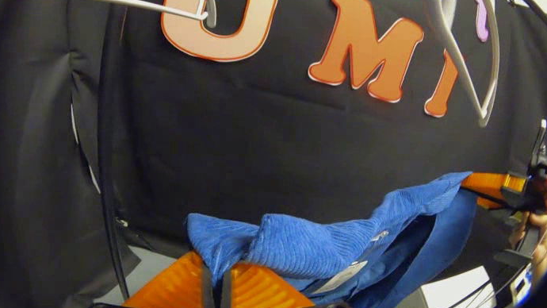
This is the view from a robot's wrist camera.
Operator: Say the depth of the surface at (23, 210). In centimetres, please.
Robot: 40.6cm.
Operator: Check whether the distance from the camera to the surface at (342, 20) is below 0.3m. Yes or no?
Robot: No.
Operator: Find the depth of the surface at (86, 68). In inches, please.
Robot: 19.8in.
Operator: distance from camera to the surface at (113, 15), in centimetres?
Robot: 17.1cm.
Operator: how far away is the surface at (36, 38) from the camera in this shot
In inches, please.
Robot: 13.1in.
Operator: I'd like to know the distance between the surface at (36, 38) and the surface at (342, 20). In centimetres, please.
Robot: 79.2cm.
